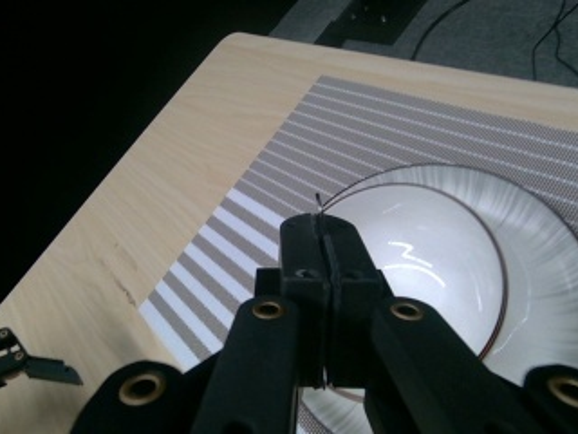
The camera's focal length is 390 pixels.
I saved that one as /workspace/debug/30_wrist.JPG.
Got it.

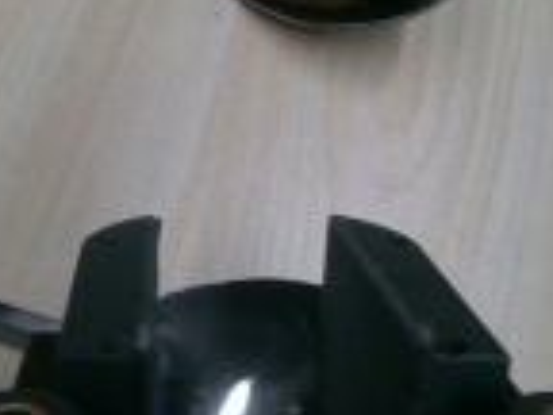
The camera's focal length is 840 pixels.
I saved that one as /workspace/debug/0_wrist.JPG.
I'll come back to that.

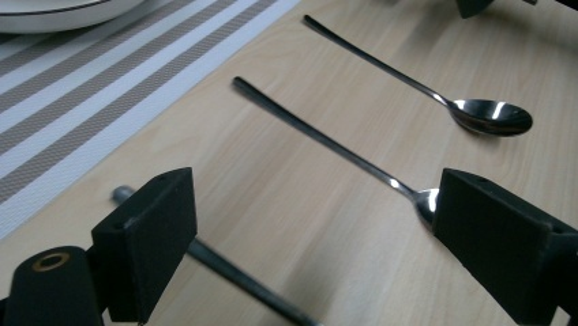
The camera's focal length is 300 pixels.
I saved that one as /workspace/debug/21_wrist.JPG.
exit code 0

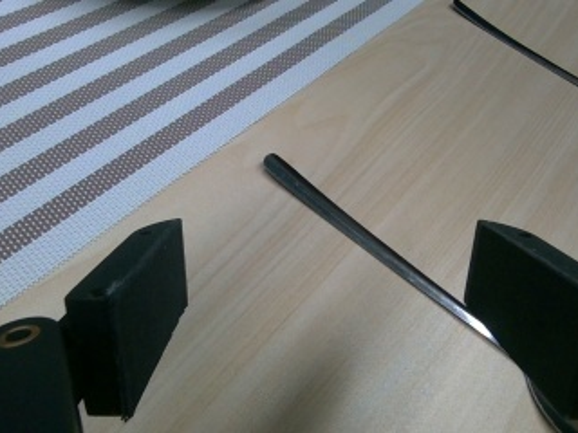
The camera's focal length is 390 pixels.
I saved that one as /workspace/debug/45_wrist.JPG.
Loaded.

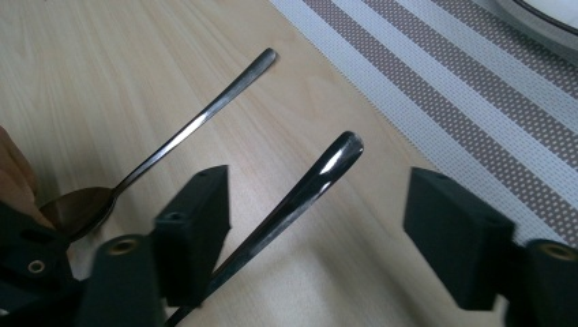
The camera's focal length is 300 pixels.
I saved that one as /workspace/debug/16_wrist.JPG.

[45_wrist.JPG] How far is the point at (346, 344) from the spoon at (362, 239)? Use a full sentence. Between the point at (346, 344) and the spoon at (362, 239), the distance is 0.045 m.
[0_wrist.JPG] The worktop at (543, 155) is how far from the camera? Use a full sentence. The depth at the worktop at (543, 155) is 0.174 m.
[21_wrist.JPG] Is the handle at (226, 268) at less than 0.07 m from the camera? No.
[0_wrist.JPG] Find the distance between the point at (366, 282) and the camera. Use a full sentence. The point at (366, 282) appears at a camera distance of 0.089 m.
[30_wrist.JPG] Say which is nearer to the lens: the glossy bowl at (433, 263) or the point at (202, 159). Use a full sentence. Looking at the glossy bowl at (433, 263) and the point at (202, 159), the camera sits closer to the glossy bowl at (433, 263).
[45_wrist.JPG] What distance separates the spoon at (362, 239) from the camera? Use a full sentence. Relative to the camera, the spoon at (362, 239) sits at a depth of 0.167 m.
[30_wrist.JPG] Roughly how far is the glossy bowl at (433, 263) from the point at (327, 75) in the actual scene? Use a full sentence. From the glossy bowl at (433, 263) to the point at (327, 75) it is 0.260 m.
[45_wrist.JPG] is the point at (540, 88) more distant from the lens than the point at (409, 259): Yes.
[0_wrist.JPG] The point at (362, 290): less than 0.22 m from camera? Yes.
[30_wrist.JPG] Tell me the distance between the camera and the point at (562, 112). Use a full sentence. Seen from the camera, the point at (562, 112) lies at a depth of 0.276 m.
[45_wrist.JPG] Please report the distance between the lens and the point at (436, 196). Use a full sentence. Relative to the camera, the point at (436, 196) sits at a depth of 0.185 m.
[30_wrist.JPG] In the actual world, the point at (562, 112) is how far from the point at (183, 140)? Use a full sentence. The real-world distance between the point at (562, 112) and the point at (183, 140) is approximately 0.369 m.
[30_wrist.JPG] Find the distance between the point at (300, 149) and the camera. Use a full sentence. In camera coordinates, the point at (300, 149) has a depth of 0.371 m.
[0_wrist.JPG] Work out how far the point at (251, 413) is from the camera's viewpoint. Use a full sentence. From where the picture was taken, the point at (251, 413) is about 0.099 m away.
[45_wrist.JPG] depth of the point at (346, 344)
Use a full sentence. Looking through the camera, the point at (346, 344) is about 0.145 m away.
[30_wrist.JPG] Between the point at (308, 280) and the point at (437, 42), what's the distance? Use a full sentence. A straight line from the point at (308, 280) to the point at (437, 42) would be 1.376 m long.
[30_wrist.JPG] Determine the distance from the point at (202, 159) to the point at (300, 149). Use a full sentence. Going straight from the point at (202, 159) to the point at (300, 149) covers 0.123 m.
